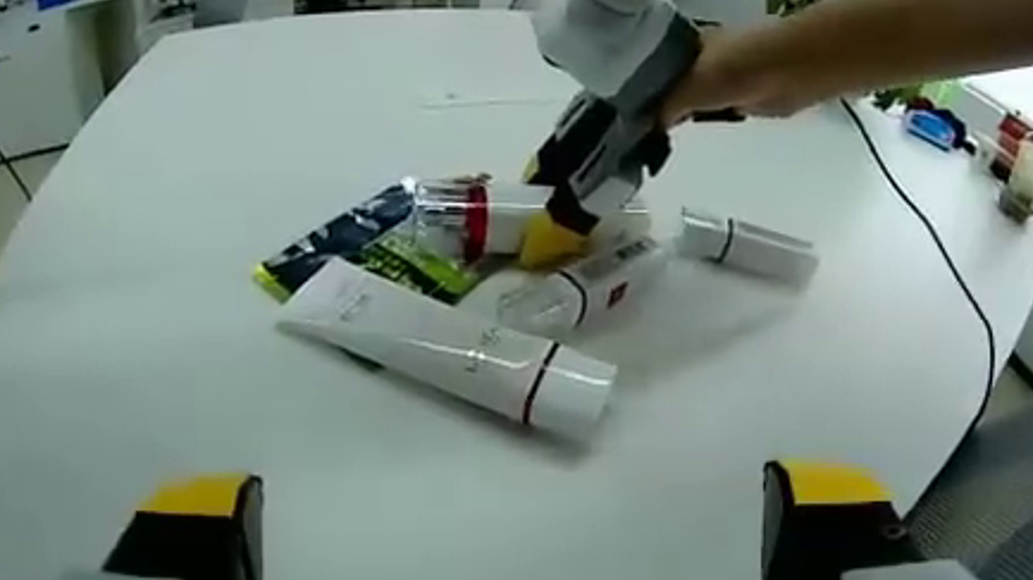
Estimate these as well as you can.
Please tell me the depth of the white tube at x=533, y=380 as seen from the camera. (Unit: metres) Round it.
0.23m
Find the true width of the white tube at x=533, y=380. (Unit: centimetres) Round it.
4cm
